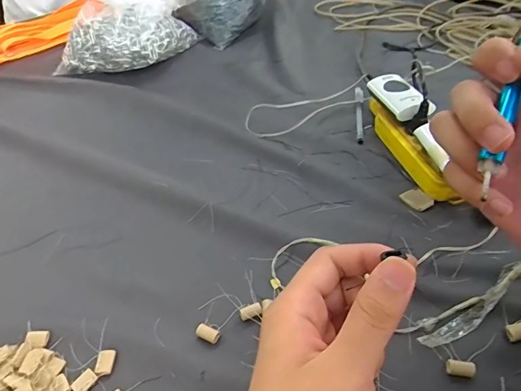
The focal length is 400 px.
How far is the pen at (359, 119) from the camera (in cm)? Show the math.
Edges: (358, 87), (361, 144)
True size across the line of sight ≈ 8.8 cm
Size in the image = √((361 − 358)² + (144 − 87)²) = 57 px
Depth = focal length × true size / size in the image = 400 × 8.8 / 57 = 61.8 cm
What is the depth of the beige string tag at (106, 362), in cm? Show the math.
Edges: (108, 349), (101, 376)
True size across the line of sight ≈ 2.5 cm
Size in the image = √((108 − 101)² + (376 − 349)²) = 28 px
Depth = focal length × true size / size in the image = 400 × 2.5 / 28 = 35.7 cm
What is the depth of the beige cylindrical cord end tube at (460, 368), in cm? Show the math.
Edges: (445, 366), (476, 371)
True size across the line of sight ≈ 2.6 cm
Size in the image = √((476 − 445)² + (371 − 366)²) = 31 px
Depth = focal length × true size / size in the image = 400 × 2.6 / 31 = 33.5 cm
